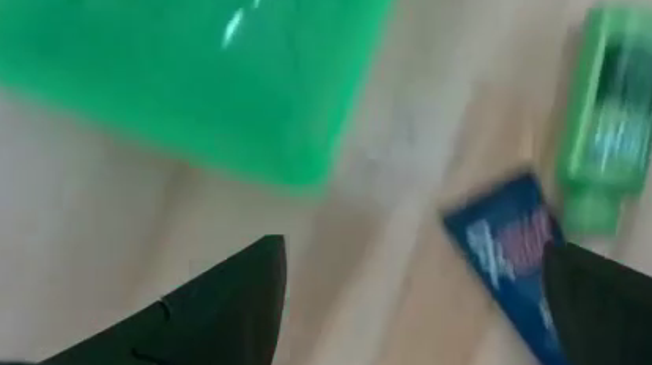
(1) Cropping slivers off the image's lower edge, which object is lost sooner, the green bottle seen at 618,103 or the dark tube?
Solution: the dark tube
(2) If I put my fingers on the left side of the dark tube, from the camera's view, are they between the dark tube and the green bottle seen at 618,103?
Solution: no
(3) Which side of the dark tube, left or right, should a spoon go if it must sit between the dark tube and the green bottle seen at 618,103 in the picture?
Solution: right
